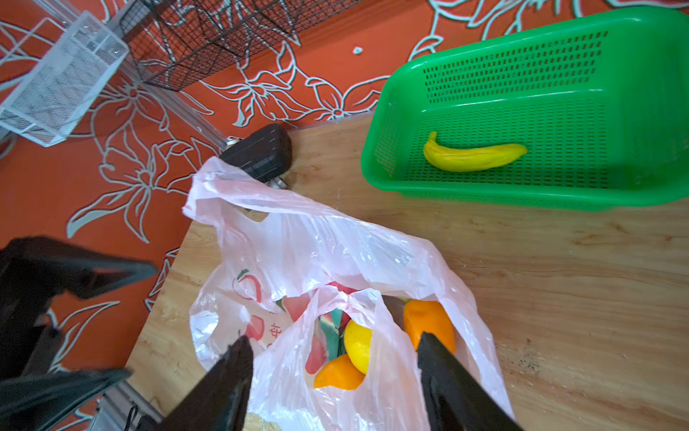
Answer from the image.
If you reflected this image in a mirror held along its bottom edge, would the reflection show the banana seen at (479, 159) to the right or left of the yellow fruit seen at (357, 334)?
right
If a robot wrongly reported which side of the yellow fruit seen at (357, 334) the banana seen at (479, 159) is on, what did it report, right or left?
left
If rows were numbered upward starting from the bottom edge, which of the banana seen at (479, 159) or the yellow fruit seen at (357, 334) would be in a lower-numbered row?
the yellow fruit
